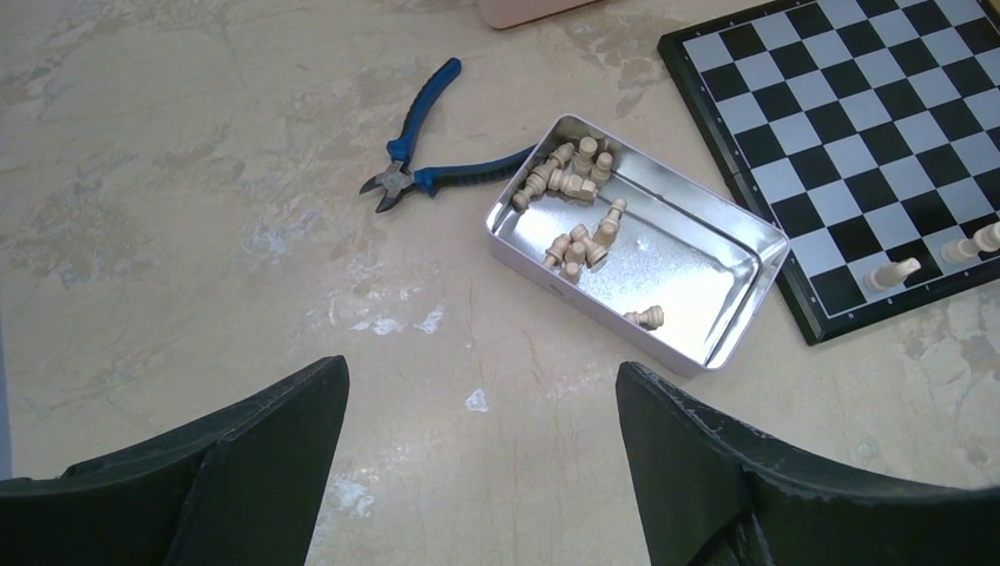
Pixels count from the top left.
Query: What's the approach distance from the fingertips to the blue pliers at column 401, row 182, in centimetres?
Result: 25.2 cm.
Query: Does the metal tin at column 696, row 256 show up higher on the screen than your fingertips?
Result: Yes.
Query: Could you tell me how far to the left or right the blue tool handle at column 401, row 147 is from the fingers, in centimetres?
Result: Left by 7.8 cm.
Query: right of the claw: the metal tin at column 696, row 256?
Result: Yes.
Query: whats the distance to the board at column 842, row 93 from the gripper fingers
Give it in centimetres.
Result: 43.5 cm.
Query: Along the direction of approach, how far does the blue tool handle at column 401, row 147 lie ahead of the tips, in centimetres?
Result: 27.7 cm.
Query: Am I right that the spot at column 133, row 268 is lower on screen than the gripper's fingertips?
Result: No.
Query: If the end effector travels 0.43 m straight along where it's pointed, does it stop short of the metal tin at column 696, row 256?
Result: No.
